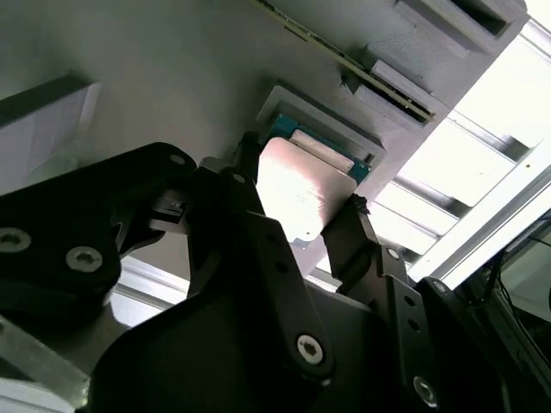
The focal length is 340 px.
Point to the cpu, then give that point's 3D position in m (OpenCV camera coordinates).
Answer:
(301, 190), at (0.012, -0.006, 0.143)

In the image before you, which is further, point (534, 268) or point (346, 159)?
point (534, 268)

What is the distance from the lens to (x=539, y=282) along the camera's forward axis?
1145 millimetres

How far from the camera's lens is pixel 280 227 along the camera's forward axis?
0.093m

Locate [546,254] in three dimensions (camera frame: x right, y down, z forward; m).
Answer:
(0.872, 0.159, 1.081)

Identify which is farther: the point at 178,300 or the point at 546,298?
the point at 546,298

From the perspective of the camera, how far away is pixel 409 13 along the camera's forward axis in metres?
0.131

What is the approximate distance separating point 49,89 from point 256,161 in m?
0.086

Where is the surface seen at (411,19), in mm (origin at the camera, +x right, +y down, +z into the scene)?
(54, -73, 133)

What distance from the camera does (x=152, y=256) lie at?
0.681ft

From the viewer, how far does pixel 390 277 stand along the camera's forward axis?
0.333 ft

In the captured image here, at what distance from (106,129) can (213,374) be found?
143 millimetres

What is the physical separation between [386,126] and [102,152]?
139mm

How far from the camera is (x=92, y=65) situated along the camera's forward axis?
0.485ft

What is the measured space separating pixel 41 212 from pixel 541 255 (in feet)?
4.492

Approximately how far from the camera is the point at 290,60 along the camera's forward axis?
0.472 feet

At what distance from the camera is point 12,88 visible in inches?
6.10

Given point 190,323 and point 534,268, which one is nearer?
point 190,323
